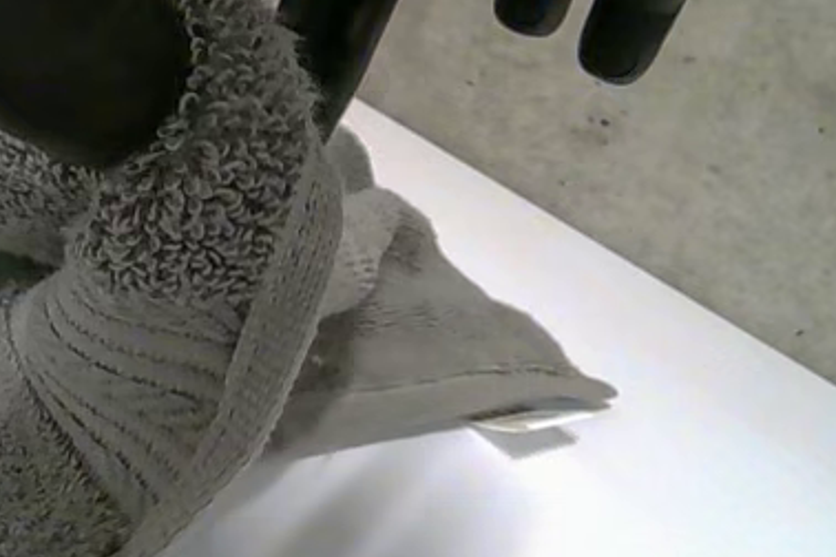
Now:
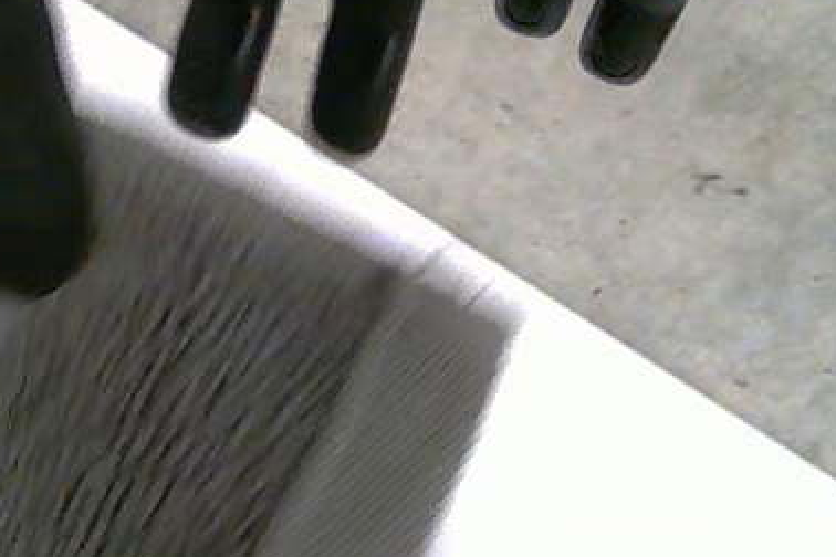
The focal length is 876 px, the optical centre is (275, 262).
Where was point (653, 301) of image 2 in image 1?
out of view
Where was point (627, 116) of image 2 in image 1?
[832, 177]
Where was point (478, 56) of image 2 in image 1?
[688, 125]
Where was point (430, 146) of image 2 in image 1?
[640, 203]
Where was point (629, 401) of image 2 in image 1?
out of view
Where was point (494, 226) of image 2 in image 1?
[701, 273]
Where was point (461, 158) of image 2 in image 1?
[670, 213]
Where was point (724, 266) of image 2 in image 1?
out of view
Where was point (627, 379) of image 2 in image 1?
[835, 415]
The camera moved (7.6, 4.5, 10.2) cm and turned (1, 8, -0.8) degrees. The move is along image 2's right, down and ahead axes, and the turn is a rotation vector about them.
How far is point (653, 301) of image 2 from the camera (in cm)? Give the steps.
Same point in image 1: out of view, so can't triangulate
Depth by eye ≈ 51.5 cm
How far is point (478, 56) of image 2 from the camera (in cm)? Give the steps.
Same point in image 1: (688, 125)
Lens distortion: small
With the camera's turn undone = (688, 125) rotated by (-1, -8, 0.8) degrees = (548, 152)
Parallax in y = 152 - 56 = 96 px
Pixels from centre = 152 - 262 = -110 px
Depth = (focal length × move down - pixels from centre × move ahead) / parallax = (876 × 4.5 - (-110) × 10.2) / 96 = (3942 - (-1122)) / 96 = 5064 / 96 = 52.8 cm
